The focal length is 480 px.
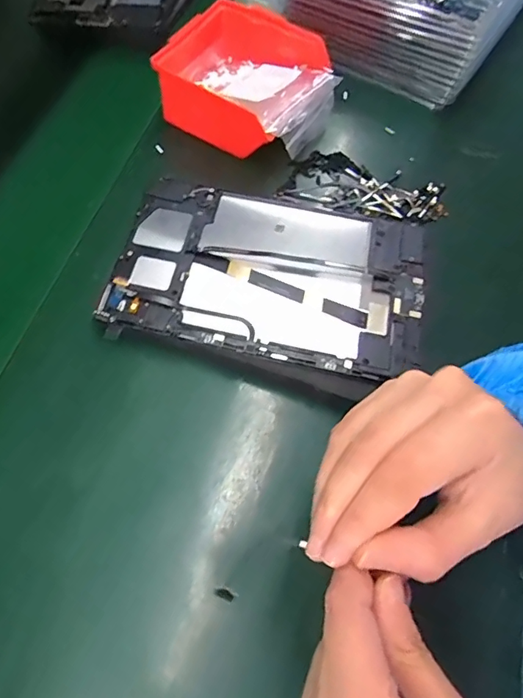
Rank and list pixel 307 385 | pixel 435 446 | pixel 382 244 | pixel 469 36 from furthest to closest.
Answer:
pixel 469 36
pixel 382 244
pixel 307 385
pixel 435 446

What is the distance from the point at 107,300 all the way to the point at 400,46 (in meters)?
0.385

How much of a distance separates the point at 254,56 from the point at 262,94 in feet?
0.186

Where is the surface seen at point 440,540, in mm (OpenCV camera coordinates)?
(67, 72, 189)

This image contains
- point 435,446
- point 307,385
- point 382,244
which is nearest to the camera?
point 435,446

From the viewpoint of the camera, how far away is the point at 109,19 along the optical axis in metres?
0.498

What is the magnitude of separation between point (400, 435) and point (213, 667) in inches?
11.04

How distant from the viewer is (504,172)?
48.1 centimetres

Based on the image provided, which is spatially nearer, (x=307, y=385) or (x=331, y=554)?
(x=331, y=554)

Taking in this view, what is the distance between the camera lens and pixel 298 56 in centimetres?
46.9

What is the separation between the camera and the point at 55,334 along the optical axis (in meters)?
0.390

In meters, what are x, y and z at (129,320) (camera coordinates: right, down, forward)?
(-0.101, -0.023, 0.355)

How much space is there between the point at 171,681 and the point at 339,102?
0.546 m

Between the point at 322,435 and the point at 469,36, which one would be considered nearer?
the point at 322,435

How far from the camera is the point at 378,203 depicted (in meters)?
0.450

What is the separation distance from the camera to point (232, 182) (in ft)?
1.538

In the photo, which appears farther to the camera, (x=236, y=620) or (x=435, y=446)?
(x=236, y=620)

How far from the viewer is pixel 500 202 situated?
466 mm

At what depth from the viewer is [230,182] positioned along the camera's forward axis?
469 millimetres

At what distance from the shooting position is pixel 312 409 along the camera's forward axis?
0.363 meters

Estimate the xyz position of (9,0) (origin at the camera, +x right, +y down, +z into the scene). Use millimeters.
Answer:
(-390, -539, 690)

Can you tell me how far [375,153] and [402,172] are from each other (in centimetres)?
3.4

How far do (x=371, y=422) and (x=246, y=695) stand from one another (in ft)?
0.895
